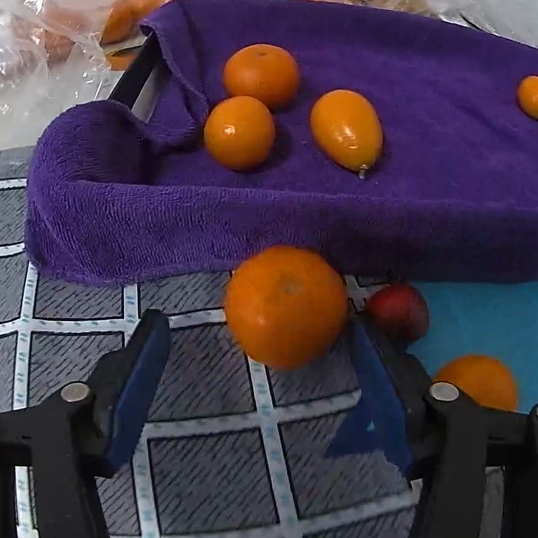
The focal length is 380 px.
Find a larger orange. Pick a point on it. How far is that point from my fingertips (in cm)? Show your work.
Where the fingertips would meet: pixel (258, 320), depth ~ 13.1 cm
Larger orange: pixel (283, 300), depth ~ 10.7 cm
Ahead = object depth - fingertip depth = 10.7 - 13.1 = -2.4 cm
Right of the fingertips ~ 0.7 cm
Down from the fingertips ~ -1.2 cm
Total distance = sqrt(ahead**2 + right**2 + down**2) = sqrt((-2.4)**2 + 0.7**2 + (-1.2)**2) = 2.8 cm
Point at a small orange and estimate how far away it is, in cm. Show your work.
Pixel: (239, 130)
Edges: (225, 167), (253, 98)
Size in pixels = sqrt((253 - 225)**2 + (167 - 98)**2) = 74 px
Physical size ~ 3.3 cm
Depth = focal length * physical size / size in pixels = 380 * 3.3 / 74 = 16.9 cm
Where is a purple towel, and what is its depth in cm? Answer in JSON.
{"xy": [496, 186], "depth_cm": 17.3}
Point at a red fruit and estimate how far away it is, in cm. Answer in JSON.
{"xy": [396, 309], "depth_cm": 11.5}
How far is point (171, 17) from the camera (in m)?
0.22
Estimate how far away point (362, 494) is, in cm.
9.2
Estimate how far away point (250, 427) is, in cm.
10.8
